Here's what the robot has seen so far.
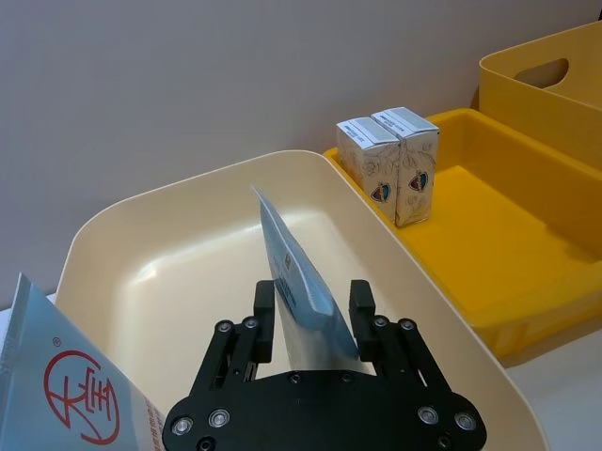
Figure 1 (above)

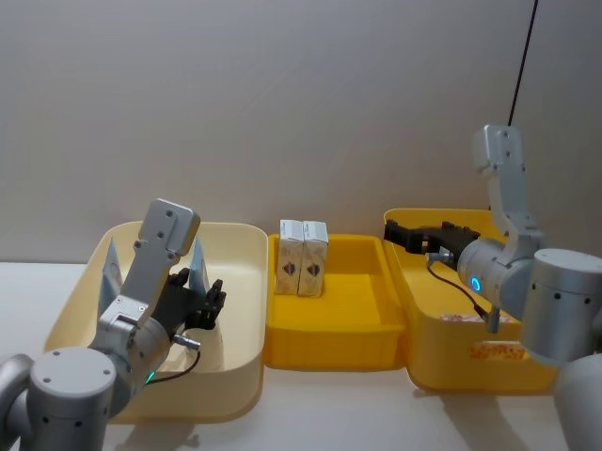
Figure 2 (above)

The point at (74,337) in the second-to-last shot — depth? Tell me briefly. 15.0 cm, roughly.
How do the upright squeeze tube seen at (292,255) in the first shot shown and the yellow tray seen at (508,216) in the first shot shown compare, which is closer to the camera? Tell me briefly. The upright squeeze tube is nearer the lens.
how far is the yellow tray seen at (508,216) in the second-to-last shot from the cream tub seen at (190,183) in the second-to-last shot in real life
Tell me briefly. approx 32.1 cm
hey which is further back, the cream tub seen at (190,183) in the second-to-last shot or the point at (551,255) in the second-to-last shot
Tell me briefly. That would be the cream tub seen at (190,183) in the second-to-last shot.
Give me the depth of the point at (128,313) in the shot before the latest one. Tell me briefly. Close to 35.4 cm.
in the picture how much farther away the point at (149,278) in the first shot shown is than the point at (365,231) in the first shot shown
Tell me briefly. Roughly 7.8 cm.
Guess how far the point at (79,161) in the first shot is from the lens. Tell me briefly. I'd say 33.8 cm.
